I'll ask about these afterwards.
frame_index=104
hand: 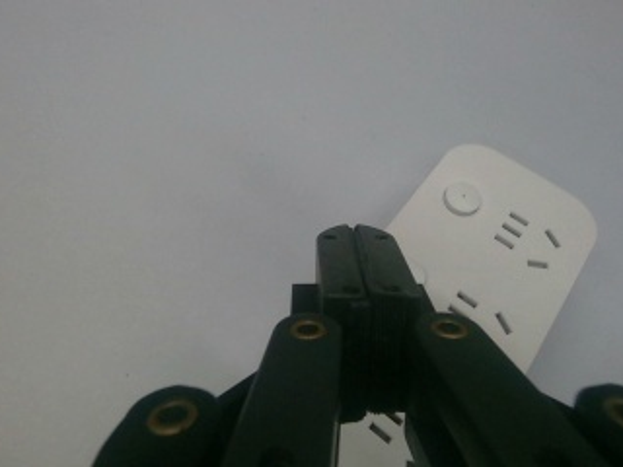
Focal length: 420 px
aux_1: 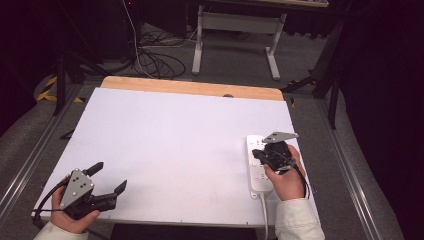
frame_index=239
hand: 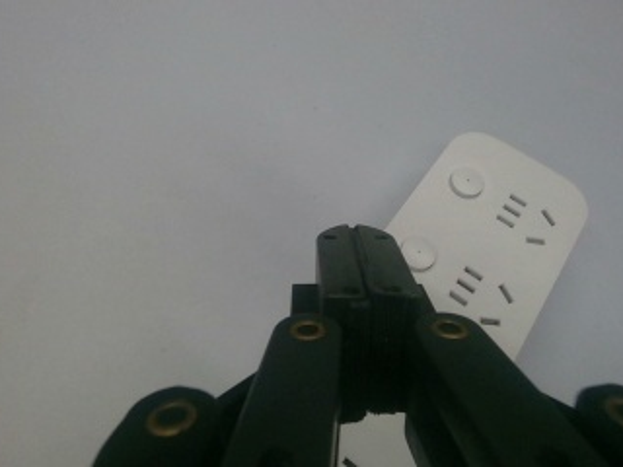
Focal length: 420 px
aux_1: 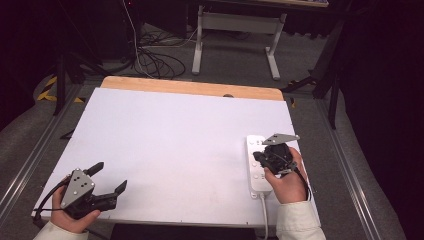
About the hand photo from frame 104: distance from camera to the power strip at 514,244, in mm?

157mm

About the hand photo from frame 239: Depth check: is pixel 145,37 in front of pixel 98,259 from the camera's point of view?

nope

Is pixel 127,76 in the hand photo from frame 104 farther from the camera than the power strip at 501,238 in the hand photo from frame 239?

yep

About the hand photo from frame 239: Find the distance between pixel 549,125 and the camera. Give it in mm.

239mm

